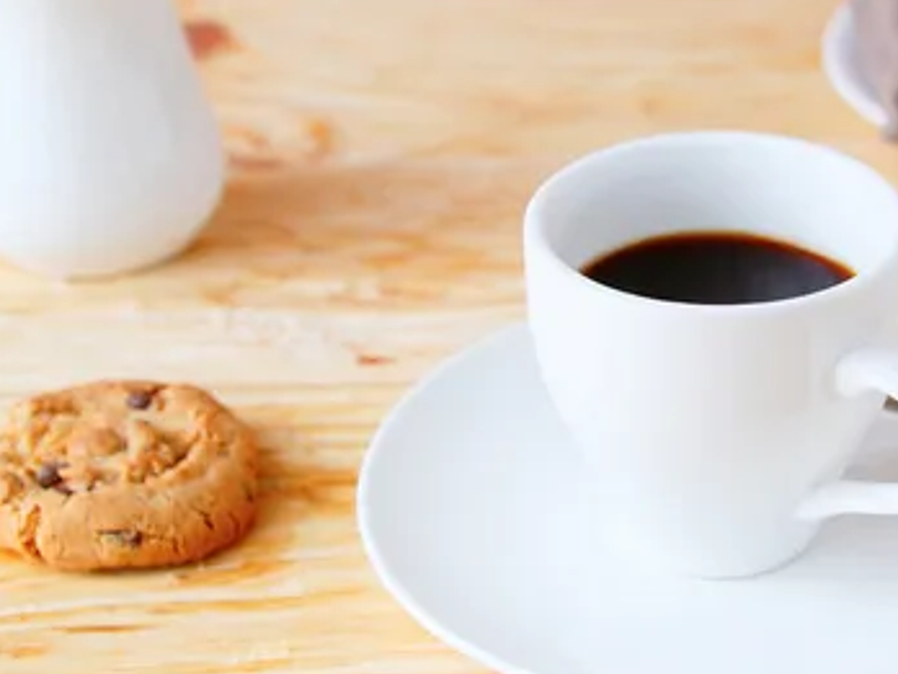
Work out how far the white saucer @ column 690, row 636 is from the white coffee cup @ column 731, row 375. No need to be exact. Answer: 5 centimetres
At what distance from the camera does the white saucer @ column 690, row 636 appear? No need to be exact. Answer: 49 centimetres
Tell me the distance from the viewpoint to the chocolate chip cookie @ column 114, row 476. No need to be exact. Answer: 53 centimetres
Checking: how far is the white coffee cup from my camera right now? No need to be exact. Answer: 48 centimetres
